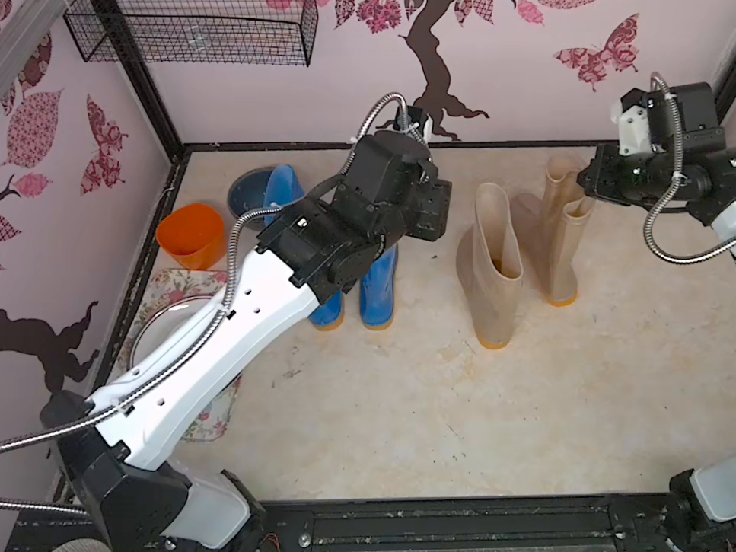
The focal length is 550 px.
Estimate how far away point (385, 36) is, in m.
1.086
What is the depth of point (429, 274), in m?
1.028
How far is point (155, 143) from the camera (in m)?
1.206
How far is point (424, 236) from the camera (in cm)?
63.3
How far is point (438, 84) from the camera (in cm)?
116.3
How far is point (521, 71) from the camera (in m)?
1.154
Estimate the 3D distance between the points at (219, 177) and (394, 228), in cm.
74.2
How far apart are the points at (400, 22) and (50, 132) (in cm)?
61.9
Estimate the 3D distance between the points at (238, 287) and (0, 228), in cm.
52.1
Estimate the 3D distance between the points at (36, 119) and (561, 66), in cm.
93.7
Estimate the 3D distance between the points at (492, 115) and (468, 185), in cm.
36.8
